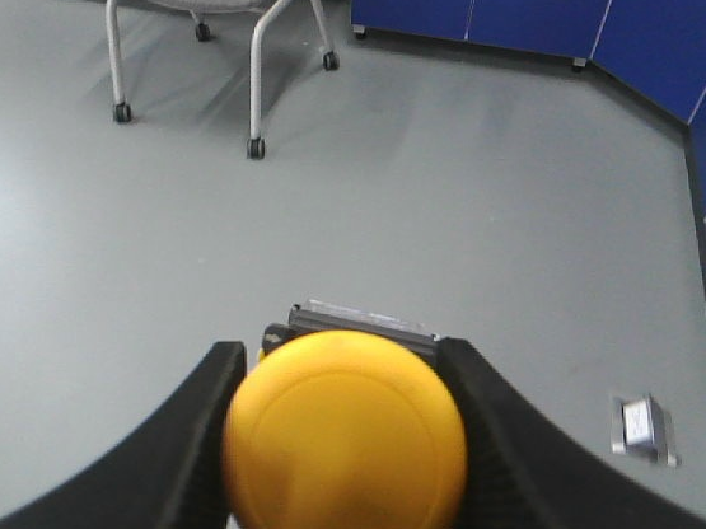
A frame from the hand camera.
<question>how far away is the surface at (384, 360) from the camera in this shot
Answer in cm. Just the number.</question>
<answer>10</answer>
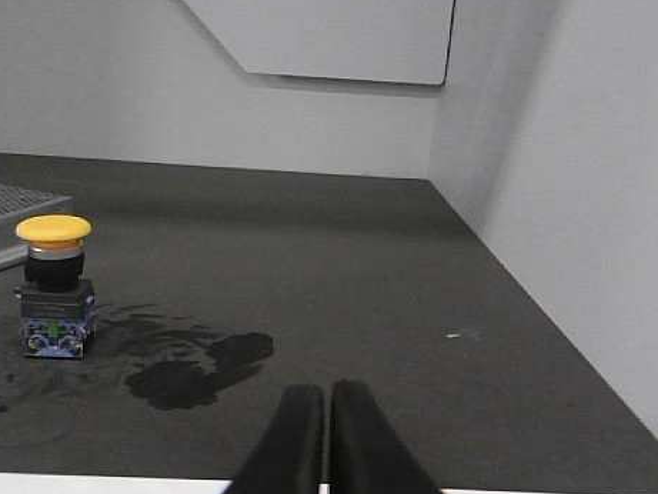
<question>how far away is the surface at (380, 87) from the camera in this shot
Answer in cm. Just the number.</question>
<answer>96</answer>
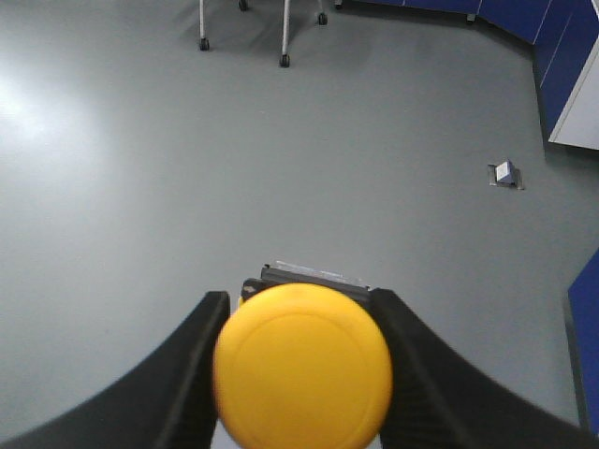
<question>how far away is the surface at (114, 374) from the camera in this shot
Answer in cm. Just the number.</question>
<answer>115</answer>
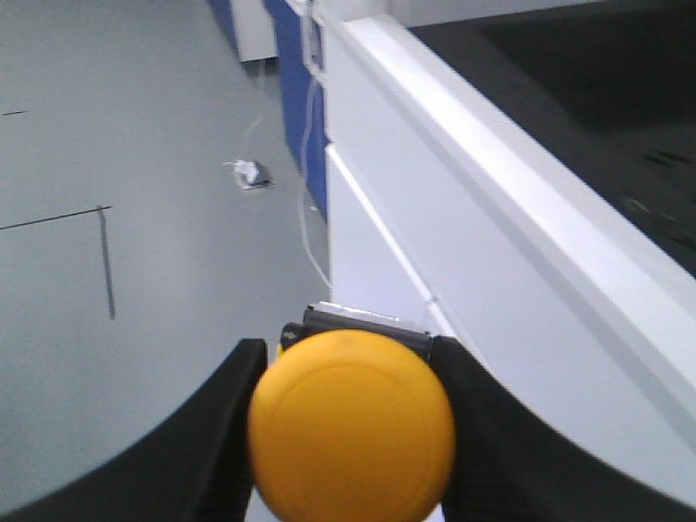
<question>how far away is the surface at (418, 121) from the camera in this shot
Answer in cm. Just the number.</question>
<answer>51</answer>
